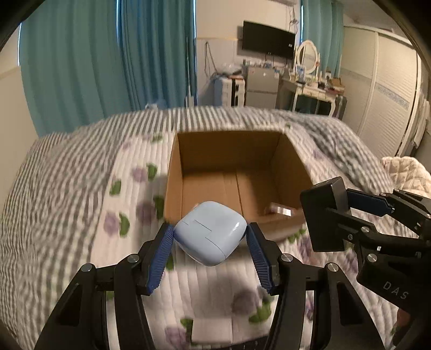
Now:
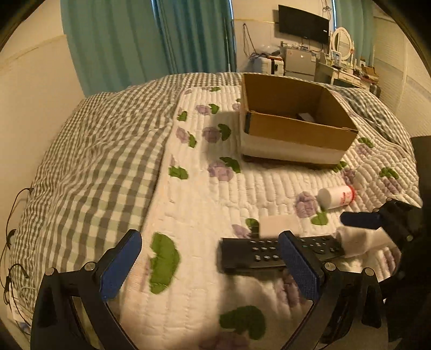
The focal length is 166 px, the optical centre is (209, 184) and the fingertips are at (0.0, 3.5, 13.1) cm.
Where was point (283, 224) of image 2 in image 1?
[218, 327]
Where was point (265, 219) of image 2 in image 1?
[198, 323]
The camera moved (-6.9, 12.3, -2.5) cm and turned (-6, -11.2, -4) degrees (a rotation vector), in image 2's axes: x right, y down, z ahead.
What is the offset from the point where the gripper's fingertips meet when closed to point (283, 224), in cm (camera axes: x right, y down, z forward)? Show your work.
In image 1: (218, 327)
Lens distortion: too large to triangulate
Depth ≈ 19.8 cm
Right of the camera ≈ 9.8 cm
Down from the camera ≈ 5.3 cm
Offset = (right, down, depth) − fingertips = (9.8, 5.3, 19.8) − (0.0, 3.5, 13.1) = (9.8, 1.8, 6.7) cm
Between the fingers? no
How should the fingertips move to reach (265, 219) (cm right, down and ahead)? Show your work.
In image 1: (198, 323)
Lens distortion: too large to triangulate
Depth ≈ 21.0 cm
Right of the camera ≈ 7.5 cm
Down from the camera ≈ 4.7 cm
Offset = (right, down, depth) − fingertips = (7.5, 4.7, 21.0) − (0.0, 3.5, 13.1) = (7.5, 1.2, 7.9) cm
Between the fingers? no
